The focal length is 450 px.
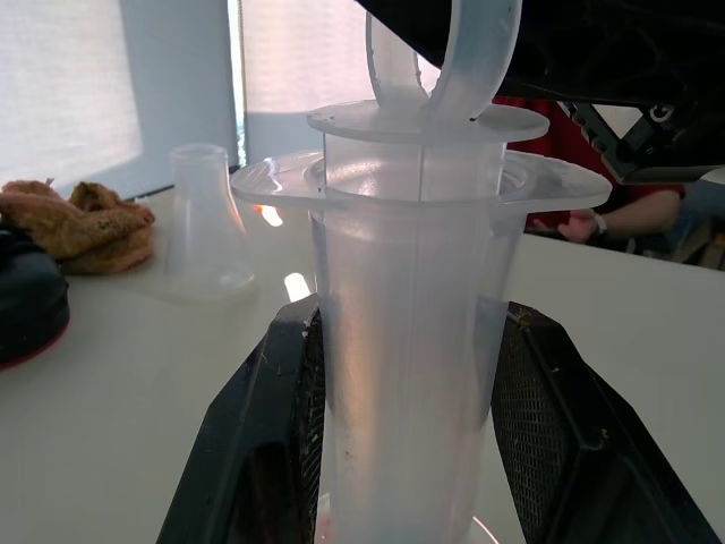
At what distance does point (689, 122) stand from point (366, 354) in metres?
0.078

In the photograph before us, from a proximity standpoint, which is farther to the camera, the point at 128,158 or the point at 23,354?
the point at 128,158

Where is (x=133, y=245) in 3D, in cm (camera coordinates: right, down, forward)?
(-24.1, -3.1, 46.7)

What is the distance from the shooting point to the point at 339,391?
0.091 m

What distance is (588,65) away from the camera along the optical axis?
0.068 meters

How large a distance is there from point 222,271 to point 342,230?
367 millimetres

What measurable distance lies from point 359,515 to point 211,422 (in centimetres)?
5.1

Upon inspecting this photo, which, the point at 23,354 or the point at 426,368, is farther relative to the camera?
the point at 23,354

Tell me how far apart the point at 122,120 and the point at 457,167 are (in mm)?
897

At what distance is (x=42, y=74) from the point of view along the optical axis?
2.224ft

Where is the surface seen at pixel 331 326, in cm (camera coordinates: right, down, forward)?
(-0.6, 1.0, 8.6)

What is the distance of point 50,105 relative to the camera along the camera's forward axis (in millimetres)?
699

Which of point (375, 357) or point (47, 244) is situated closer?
point (375, 357)

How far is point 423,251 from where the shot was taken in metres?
0.073

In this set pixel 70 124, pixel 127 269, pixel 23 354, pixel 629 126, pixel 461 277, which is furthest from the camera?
pixel 70 124

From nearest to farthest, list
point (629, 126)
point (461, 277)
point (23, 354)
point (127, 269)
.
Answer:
point (461, 277) → point (629, 126) → point (23, 354) → point (127, 269)

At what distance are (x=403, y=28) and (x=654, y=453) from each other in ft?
0.229

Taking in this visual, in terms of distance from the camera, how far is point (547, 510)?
6.5 centimetres

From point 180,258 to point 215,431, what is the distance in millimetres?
374

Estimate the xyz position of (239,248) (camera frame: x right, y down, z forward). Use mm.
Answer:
(-118, -25, 430)

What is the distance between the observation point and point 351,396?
89mm

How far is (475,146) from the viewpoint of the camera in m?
0.068

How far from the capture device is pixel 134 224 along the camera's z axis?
1.603ft
